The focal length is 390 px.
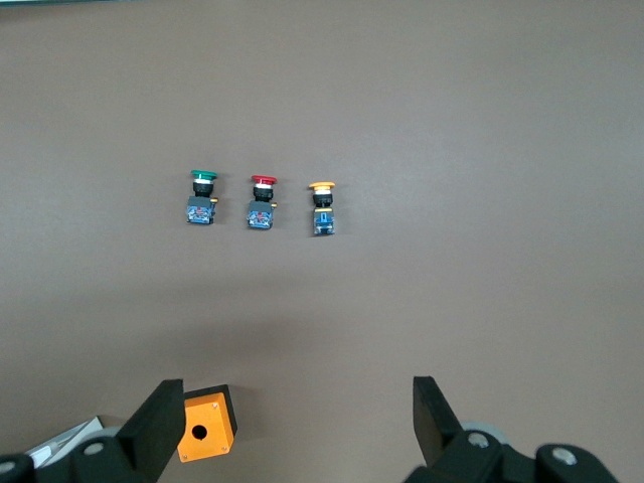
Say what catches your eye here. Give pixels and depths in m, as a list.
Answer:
- green-capped button (202, 196): 0.574 m

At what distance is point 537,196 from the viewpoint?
1.986ft

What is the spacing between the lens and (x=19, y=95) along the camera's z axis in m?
0.58

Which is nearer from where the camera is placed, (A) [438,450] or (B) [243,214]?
(A) [438,450]

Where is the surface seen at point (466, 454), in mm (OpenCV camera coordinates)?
(36, 54, 99)

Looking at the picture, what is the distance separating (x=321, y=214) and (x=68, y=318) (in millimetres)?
426

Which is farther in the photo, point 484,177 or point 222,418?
point 484,177

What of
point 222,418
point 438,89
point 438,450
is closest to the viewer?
point 438,450

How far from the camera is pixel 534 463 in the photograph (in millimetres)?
101

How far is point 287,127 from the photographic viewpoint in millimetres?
592

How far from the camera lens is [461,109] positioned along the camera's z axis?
595 millimetres

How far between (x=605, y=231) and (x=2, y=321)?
0.95 m

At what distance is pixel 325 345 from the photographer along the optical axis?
24.13 inches

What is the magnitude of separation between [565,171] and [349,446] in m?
0.55

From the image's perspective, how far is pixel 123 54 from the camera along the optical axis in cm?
58.0

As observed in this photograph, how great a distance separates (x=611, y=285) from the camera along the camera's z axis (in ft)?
2.02

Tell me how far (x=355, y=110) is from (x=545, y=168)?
1.018ft

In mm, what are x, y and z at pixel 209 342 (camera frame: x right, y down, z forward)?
(-180, 156, 609)
